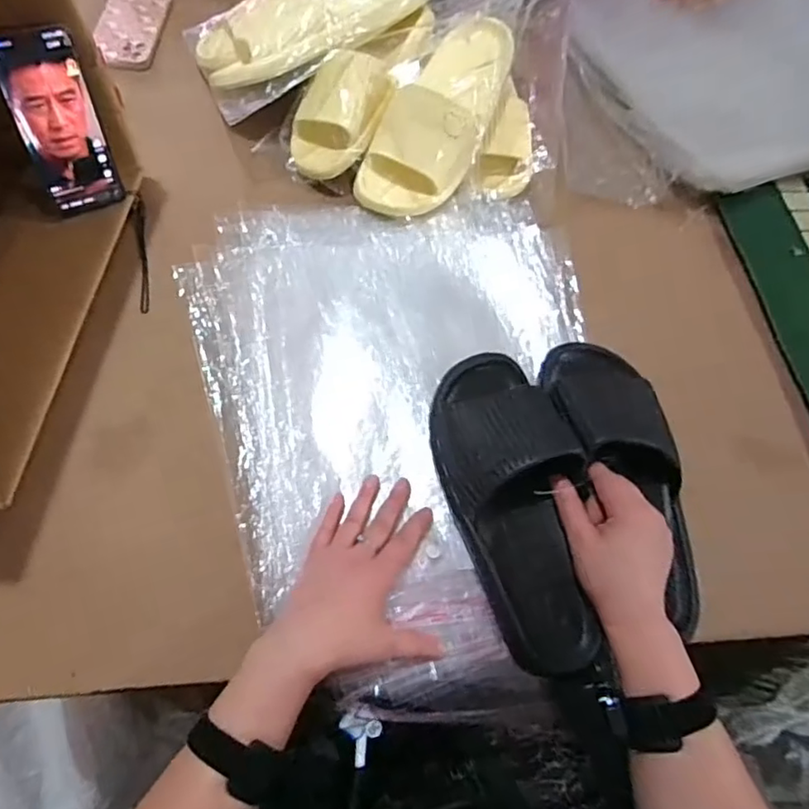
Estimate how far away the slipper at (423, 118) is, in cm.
64.9
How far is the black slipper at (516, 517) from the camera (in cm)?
51.3
